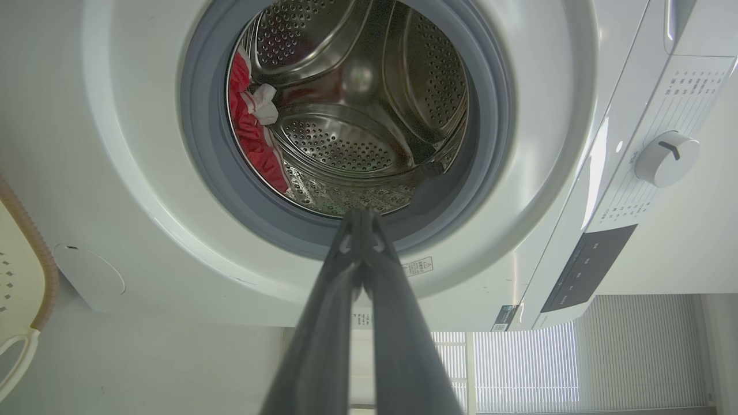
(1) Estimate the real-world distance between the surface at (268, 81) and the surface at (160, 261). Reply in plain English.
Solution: About 438 millimetres, straight-line.
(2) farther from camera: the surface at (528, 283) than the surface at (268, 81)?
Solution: Nope.
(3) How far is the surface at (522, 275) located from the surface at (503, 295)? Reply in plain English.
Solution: Around 43 millimetres.
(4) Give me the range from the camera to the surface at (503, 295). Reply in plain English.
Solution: Looks like 399 millimetres.
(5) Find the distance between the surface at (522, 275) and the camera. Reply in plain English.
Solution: Roughly 377 millimetres.
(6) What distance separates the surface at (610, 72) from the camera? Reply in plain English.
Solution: I'd say 243 millimetres.
